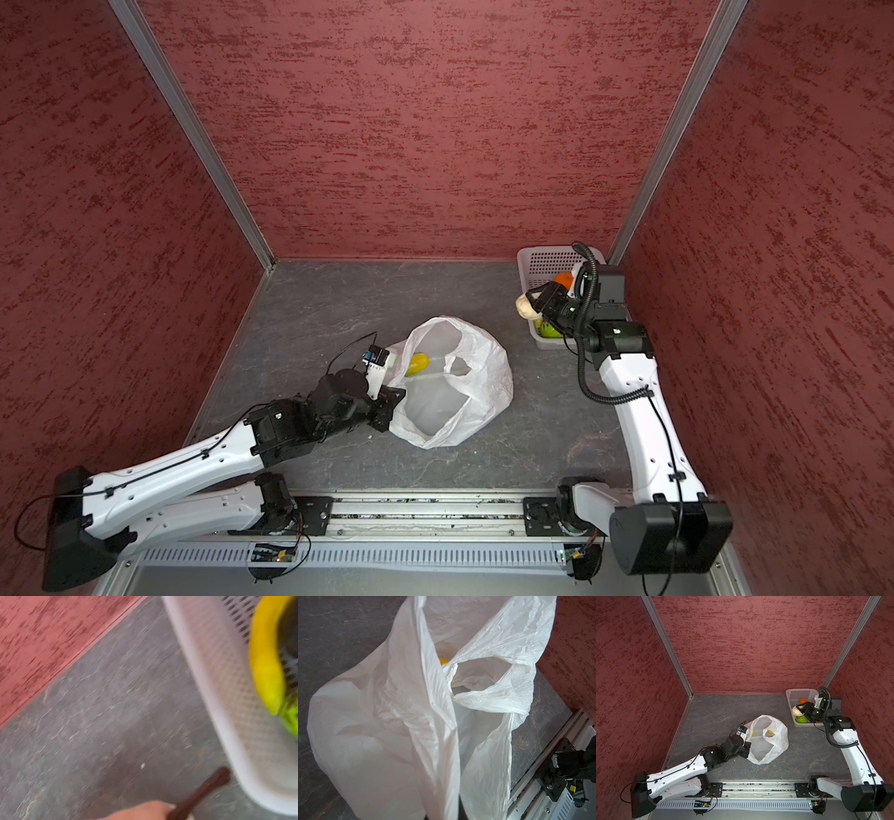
### Is the spot at pixel <11, 789> farther from the camera than the spot at pixel <90, 770>? (Y/N)
Y

### Is the spot at pixel <17, 732> farther from the camera than the spot at pixel <229, 750>? (Y/N)
Y

### Is the spot at pixel <121, 656> farther from the camera than the spot at pixel <200, 675>? (Y/N)
Y

### How distant is the spot at pixel <90, 770> from the spot at pixel <200, 675>? Measure in m. Leave out the unit.
0.287

### the depth at the spot at pixel <169, 759>? Measure in m. Leave out the unit.
0.397

### Tell me how far it is between the spot at pixel <229, 750> and the spot at pixel <121, 656>. Measure in m. Leave out the unit.
0.309

